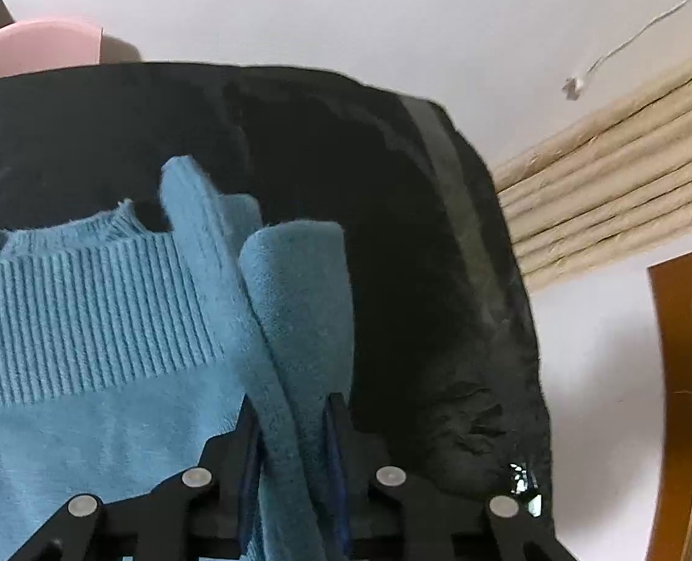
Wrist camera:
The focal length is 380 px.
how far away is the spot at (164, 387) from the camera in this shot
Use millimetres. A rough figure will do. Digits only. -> 180
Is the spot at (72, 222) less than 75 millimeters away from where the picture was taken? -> no
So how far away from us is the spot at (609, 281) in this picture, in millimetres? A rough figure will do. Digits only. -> 845
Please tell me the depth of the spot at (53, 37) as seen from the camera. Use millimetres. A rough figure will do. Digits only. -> 467
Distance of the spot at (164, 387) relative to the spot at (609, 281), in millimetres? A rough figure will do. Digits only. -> 1052
